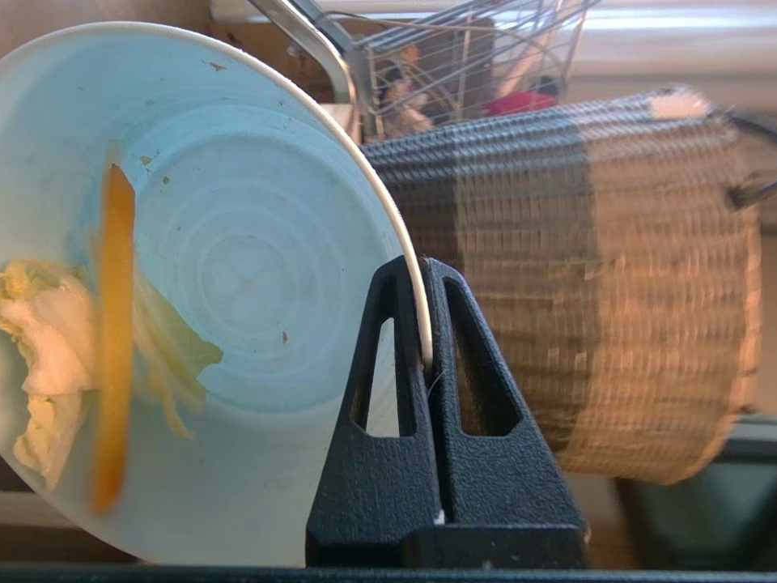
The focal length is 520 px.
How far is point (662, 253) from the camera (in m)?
0.462
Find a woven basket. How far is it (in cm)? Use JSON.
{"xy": [584, 274], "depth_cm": 47.1}
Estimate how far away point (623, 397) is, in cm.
48.4
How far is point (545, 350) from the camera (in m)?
0.480
